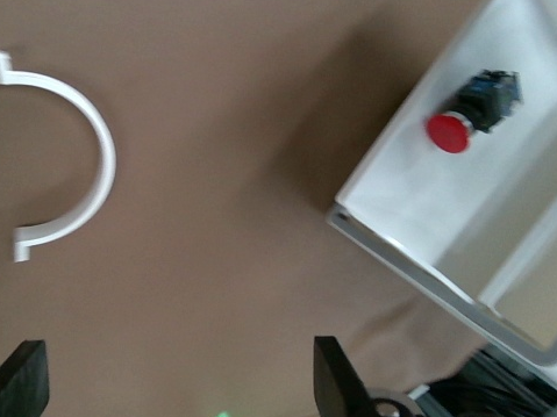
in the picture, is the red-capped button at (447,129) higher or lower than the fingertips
The red-capped button at (447,129) is higher in the picture.
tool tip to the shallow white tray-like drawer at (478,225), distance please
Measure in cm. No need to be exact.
The fingertips are 39 cm from the shallow white tray-like drawer at (478,225).
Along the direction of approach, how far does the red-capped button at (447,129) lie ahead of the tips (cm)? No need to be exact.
About 23 cm along the axis.
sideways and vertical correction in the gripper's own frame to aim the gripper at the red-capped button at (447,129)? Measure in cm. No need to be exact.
The sideways and vertical offset from the gripper's axis to the red-capped button at (447,129) is 21 cm to the right and 8 cm up.
